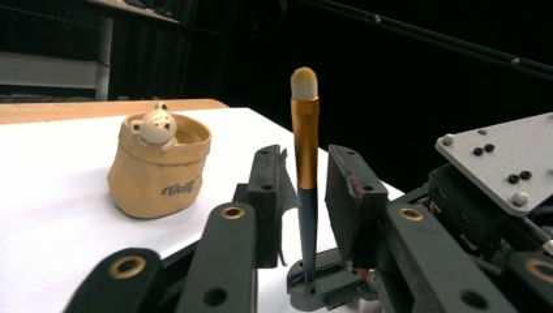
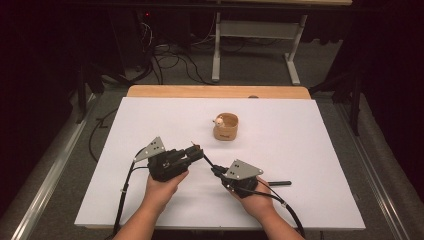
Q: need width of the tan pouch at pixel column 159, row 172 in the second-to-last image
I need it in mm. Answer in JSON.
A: {"answer_mm": 76}
